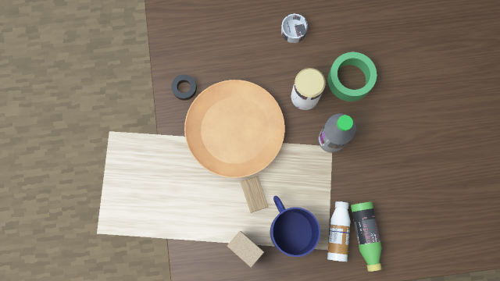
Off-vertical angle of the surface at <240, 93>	61°
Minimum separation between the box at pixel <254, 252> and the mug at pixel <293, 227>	3 centimetres
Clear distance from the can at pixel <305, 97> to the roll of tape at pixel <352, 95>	3 centimetres
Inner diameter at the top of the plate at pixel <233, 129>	23 centimetres
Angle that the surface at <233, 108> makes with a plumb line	90°
